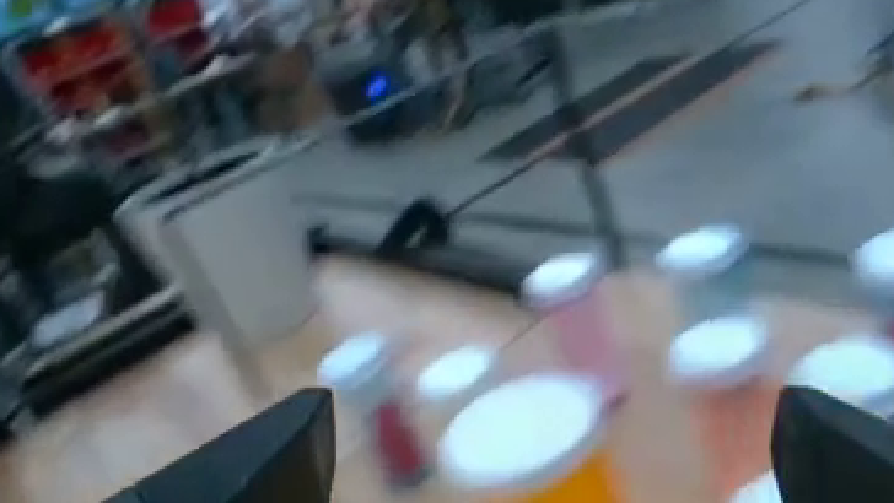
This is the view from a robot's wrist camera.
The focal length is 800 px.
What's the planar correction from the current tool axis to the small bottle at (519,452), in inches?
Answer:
0.1 inches to the left and 2.2 inches down
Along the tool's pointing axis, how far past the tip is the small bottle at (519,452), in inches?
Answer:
3.2 inches
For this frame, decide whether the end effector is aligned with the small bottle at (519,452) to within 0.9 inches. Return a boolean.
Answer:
False
